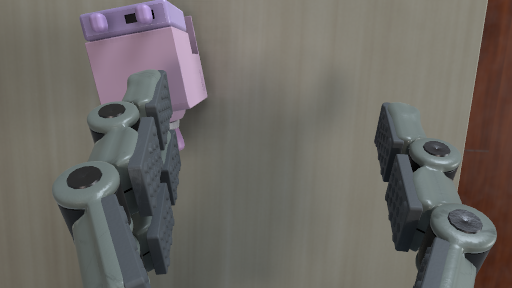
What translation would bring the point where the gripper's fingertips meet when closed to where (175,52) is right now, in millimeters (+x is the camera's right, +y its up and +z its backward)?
(-49, 42, -51)

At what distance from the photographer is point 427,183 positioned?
4.21 inches

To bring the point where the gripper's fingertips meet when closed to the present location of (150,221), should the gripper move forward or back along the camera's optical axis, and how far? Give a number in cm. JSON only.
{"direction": "back", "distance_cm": 3.2}

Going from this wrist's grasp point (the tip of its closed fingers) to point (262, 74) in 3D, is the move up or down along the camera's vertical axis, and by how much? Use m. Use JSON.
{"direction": "up", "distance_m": 0.044}

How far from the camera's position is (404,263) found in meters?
0.303

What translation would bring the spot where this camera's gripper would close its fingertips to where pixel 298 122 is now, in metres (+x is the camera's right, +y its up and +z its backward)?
(0.024, 0.011, -0.135)

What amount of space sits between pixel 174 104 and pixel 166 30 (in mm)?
38

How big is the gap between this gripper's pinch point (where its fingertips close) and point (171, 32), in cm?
8.7

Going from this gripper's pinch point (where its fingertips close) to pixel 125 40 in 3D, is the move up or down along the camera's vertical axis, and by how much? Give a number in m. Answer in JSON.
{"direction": "up", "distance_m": 0.048}

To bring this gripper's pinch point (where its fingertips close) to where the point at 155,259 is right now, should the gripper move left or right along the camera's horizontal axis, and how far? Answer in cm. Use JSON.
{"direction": "left", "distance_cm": 3.8}

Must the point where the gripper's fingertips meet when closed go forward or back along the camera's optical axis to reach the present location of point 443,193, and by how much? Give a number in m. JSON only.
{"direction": "back", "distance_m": 0.041}

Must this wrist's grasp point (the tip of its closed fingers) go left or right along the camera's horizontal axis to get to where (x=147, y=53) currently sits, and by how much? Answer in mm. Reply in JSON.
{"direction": "left", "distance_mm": 63}

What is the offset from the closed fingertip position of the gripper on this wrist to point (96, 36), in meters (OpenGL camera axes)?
(-0.089, 0.050, -0.050)

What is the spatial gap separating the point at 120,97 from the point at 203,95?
0.219 ft

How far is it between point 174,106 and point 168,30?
3.9 centimetres

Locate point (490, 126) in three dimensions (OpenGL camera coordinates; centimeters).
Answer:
(64.2, 4.8, -104.8)

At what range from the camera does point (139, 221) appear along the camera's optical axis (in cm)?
11.4

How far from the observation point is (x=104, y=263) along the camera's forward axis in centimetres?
7.1

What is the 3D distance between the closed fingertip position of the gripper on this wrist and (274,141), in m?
0.138

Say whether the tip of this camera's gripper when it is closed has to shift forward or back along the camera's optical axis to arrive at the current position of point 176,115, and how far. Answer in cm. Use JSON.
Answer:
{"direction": "forward", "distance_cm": 7.0}
